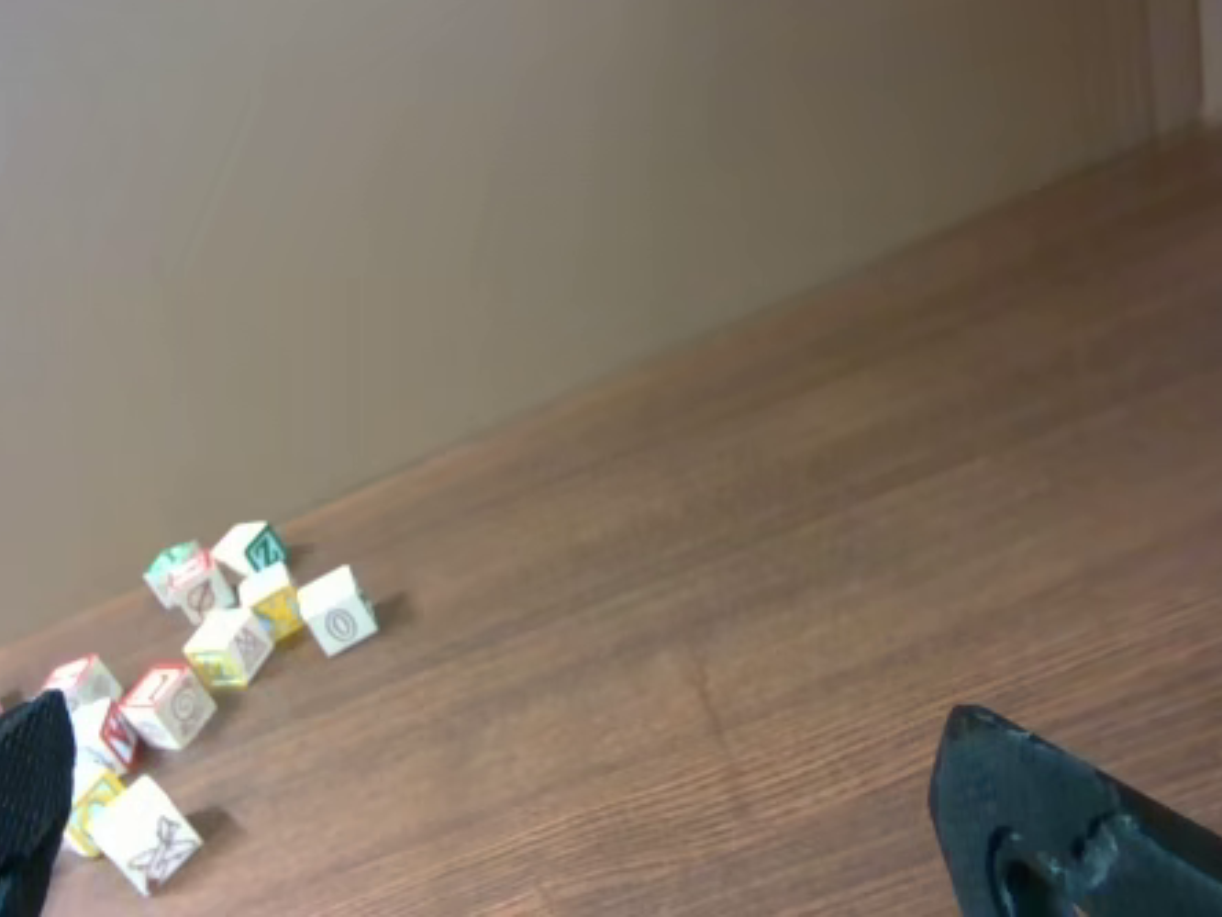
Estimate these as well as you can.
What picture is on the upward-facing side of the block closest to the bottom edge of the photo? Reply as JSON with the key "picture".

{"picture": "butterfly"}

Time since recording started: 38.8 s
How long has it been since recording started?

It has been 38.8 seconds since recording started.

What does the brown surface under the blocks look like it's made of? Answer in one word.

Wood

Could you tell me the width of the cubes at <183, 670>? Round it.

That'd be about 4 centimetres.

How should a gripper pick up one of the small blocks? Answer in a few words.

Gently, by two opposite sides.

